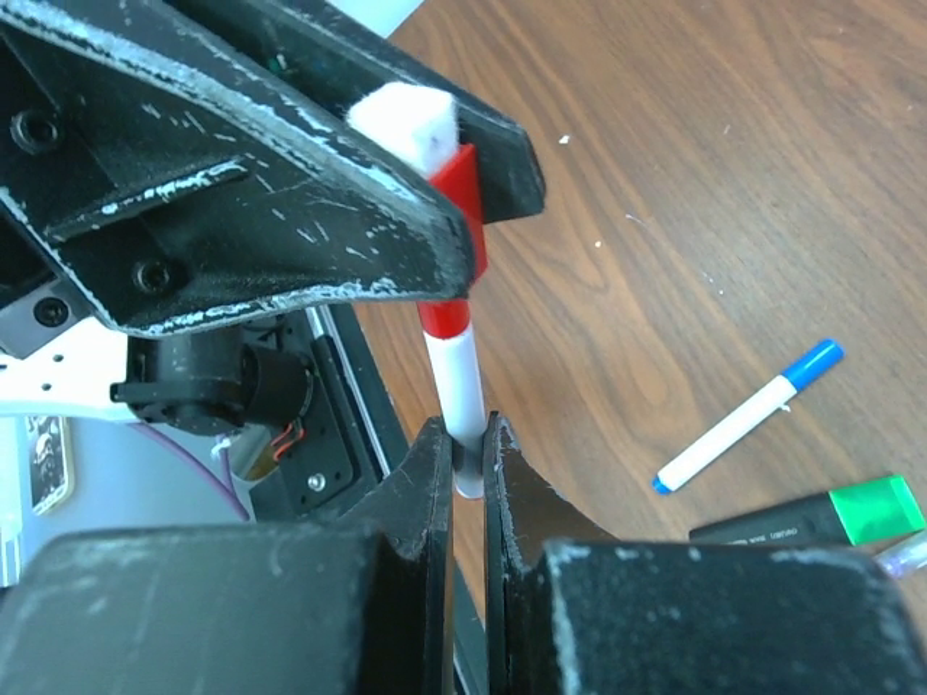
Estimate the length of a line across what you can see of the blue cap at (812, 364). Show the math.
True size ≈ 3.0 cm
Endpoints: (791, 382), (839, 344)
Size in the image = √((839 - 791)² + (382 - 344)²) = 61 px
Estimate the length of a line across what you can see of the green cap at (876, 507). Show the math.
True size ≈ 2.7 cm
Endpoints: (870, 481), (885, 539)
Size in the image = √((885 - 870)² + (539 - 481)²) = 60 px
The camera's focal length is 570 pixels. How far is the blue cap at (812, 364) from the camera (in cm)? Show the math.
Depth = focal length · true size / size in the image = 570 · 3.0 / 61 = 28.0 cm
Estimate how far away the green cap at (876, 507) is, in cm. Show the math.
Depth = focal length · true size / size in the image = 570 · 2.7 / 60 = 25.6 cm
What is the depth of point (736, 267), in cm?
33.4
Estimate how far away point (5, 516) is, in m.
0.695
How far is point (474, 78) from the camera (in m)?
0.464
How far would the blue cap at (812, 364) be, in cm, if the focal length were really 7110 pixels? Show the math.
Depth = focal length · true size / size in the image = 7110 · 3.0 / 61 = 349.7 cm
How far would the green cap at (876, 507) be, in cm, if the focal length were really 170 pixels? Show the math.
Depth = focal length · true size / size in the image = 170 · 2.7 / 60 = 7.7 cm
